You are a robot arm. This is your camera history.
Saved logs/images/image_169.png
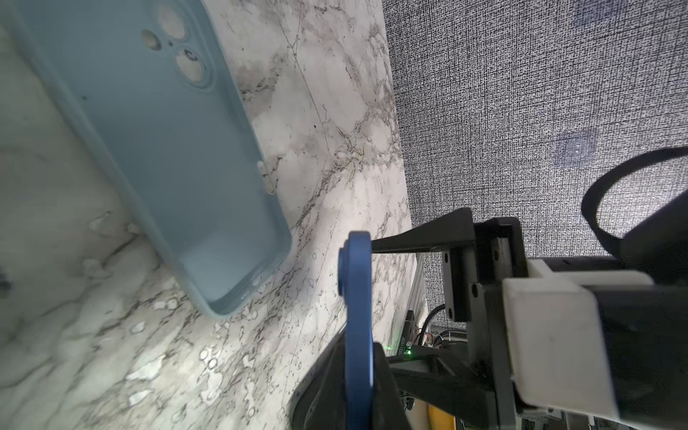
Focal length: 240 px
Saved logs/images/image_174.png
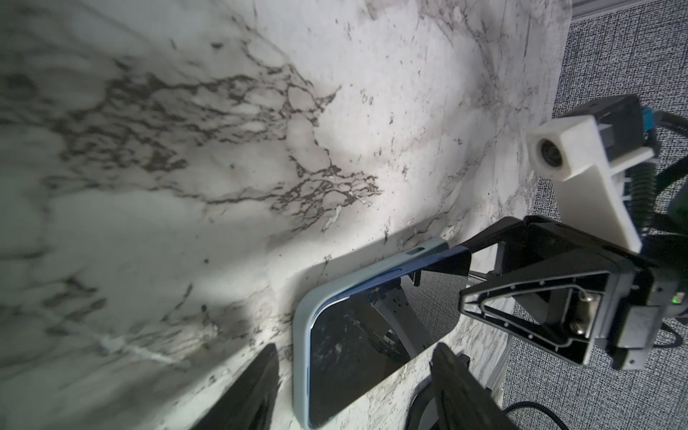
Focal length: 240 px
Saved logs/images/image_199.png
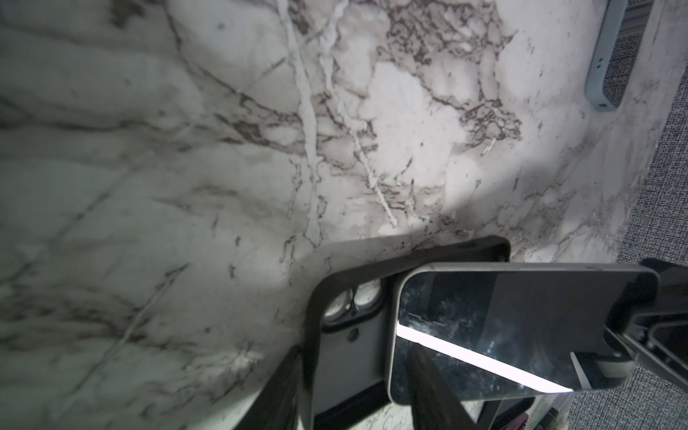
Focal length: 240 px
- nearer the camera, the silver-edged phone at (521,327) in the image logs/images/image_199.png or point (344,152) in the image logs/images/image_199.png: Point (344,152) in the image logs/images/image_199.png.
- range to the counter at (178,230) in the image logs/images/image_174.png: 7.6 centimeters.
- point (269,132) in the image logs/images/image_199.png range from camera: 7.2 centimeters.
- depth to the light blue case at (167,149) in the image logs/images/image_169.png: 11.6 centimeters.
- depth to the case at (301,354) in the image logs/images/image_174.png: 11.1 centimeters.
